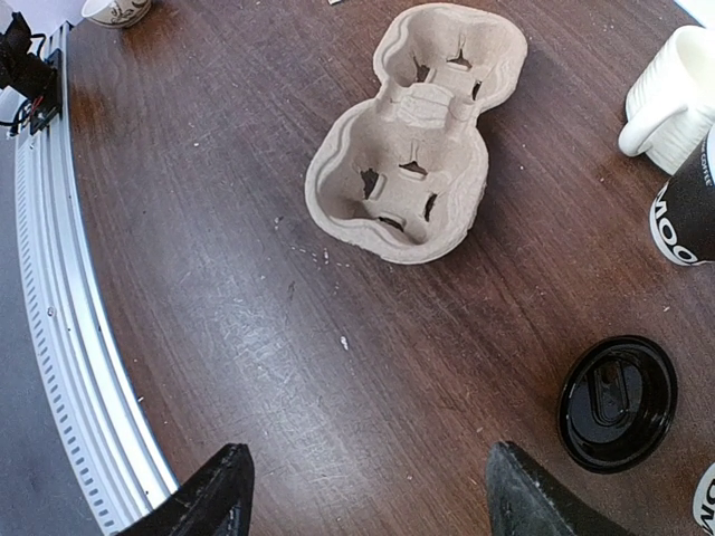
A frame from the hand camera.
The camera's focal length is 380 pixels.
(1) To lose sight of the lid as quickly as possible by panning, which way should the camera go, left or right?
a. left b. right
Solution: a. left
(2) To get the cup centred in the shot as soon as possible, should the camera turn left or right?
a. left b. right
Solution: b. right
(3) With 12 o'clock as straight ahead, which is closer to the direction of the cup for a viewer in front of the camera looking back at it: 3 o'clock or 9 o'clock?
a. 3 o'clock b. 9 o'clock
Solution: b. 9 o'clock
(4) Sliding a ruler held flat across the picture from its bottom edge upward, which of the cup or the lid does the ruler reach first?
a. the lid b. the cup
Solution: a. the lid
